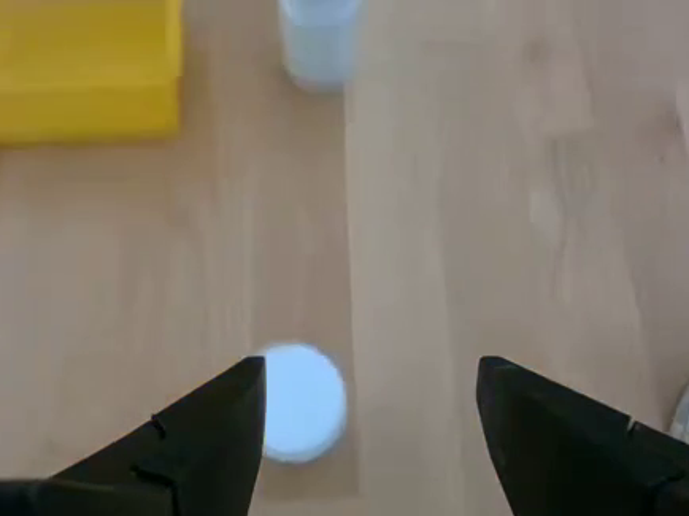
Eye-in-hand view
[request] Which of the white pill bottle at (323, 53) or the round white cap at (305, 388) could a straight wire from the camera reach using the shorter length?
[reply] the round white cap
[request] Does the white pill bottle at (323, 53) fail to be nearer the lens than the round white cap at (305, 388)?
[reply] yes
